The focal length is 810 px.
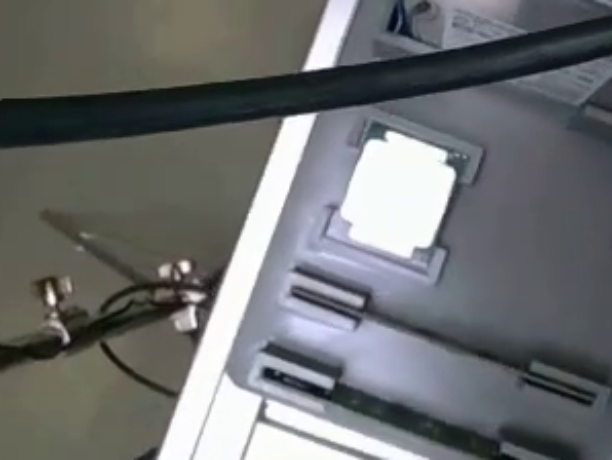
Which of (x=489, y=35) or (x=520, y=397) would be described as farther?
(x=520, y=397)

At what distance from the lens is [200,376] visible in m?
0.382

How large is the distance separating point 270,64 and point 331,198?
3.010ft

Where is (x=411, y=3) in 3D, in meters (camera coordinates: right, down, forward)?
(0.039, -0.083, 0.291)

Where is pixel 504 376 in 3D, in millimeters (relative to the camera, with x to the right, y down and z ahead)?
(88, 65, 351)

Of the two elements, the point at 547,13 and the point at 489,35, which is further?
the point at 489,35

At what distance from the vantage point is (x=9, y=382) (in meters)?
1.307

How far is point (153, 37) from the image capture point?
128.3cm

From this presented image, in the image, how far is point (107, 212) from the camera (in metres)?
1.278

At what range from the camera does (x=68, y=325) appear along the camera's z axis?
0.589 m

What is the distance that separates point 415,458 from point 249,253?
0.121 metres

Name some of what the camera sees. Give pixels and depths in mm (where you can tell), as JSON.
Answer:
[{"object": "grey tray", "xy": [594, 261], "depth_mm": 347}, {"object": "black cable", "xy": [288, 83]}, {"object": "hard drive", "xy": [541, 13]}, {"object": "processor", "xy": [395, 200], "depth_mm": 348}]

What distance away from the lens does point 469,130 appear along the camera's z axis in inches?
14.05

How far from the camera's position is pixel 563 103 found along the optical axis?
32.9 centimetres

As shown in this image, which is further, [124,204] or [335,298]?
[124,204]

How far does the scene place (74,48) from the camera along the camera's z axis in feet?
4.275

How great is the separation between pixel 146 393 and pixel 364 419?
38.15 inches

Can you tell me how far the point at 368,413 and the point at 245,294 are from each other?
0.079 meters
